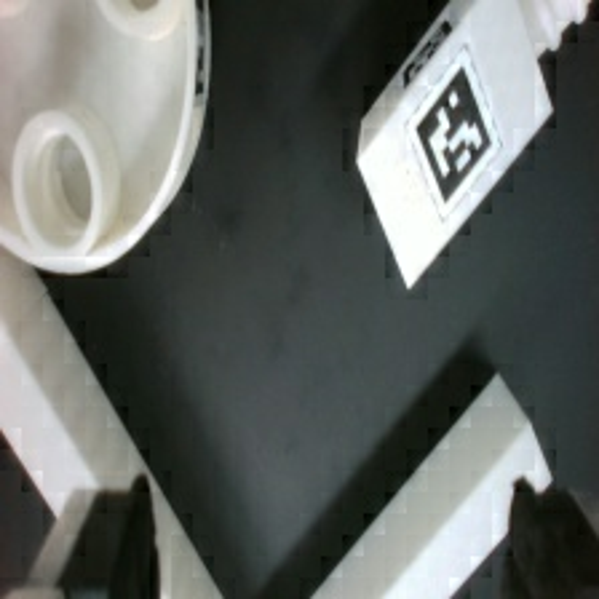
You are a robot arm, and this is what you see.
From where this photo was taken, how far away is pixel (228, 121)? [m] Answer: 0.183
Depth check: which is nearer the camera, pixel (324, 38) or pixel (135, 434)? Answer: pixel (324, 38)
What's the camera depth reading for pixel (54, 348)? [m] Answer: 0.184
Can you tell if pixel (12, 381) is closer to the camera than pixel (183, 538)? Reply YES or NO. Answer: YES
Not the pixel distance, the real one: how far is pixel (183, 538) from pixel (28, 65)? [m] Answer: 0.134
What's the depth to pixel (28, 65)? [m] Answer: 0.169
